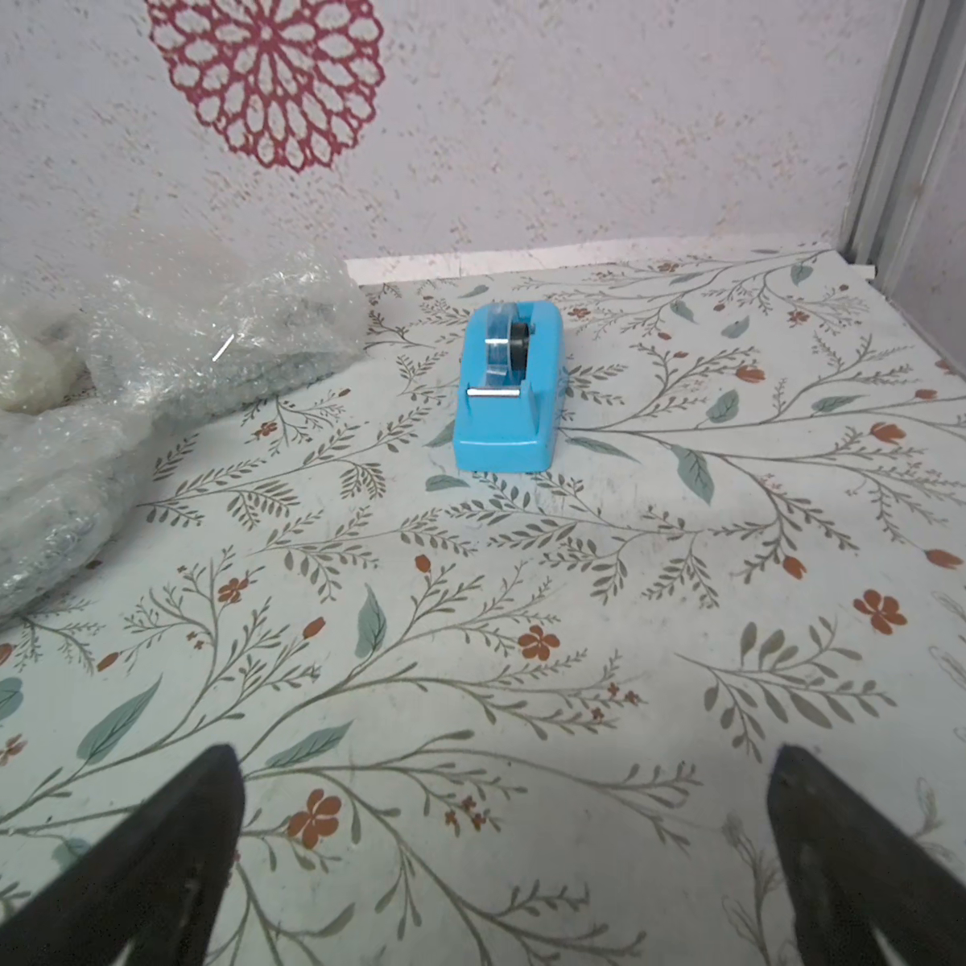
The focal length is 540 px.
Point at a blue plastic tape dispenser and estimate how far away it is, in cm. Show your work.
Location: (510, 360)
Opposite edges: (460, 381), (560, 392)
Size in the image = sqrt((560 - 460)^2 + (392 - 381)^2) = 101 px
Actual size ≈ 5.3 cm
Depth = focal length * actual size / size in the image = 540 * 5.3 / 101 = 28.3 cm
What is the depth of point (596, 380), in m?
0.33
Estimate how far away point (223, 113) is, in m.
0.43
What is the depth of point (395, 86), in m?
0.41
